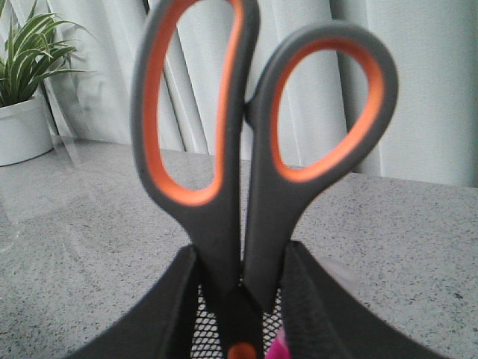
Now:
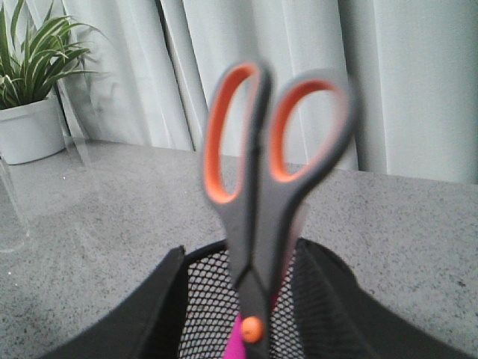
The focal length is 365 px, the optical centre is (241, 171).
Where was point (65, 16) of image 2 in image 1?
[49, 13]
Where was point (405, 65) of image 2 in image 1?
[398, 66]
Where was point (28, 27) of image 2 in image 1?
[12, 25]
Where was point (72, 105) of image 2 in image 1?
[59, 104]
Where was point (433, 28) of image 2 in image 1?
[427, 28]
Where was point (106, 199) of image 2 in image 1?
[94, 204]
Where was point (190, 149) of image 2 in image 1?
[180, 150]
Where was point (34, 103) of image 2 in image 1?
[20, 103]
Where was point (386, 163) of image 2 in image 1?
[380, 165]
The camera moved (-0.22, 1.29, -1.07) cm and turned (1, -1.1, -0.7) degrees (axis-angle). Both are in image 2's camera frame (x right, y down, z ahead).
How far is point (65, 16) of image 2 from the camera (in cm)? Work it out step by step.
Match in image 1: (49, 13)
Lens distortion: small
With the camera's turn undone = (49, 13) rotated by (-1, 1.1, 0.7) degrees = (61, 20)
Shift in x = 61 − 65 = -4 px, too small to triangulate
Depth by eye ≈ 80.2 cm
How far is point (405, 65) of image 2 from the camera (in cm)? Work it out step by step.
Match in image 1: (398, 66)
Lens distortion: small
With the camera's turn undone = (398, 66) rotated by (-1, 1.1, 0.7) degrees = (407, 74)
Shift in y = 74 − 65 = 9 px, too small to triangulate
Depth by eye ≈ 40.0 cm
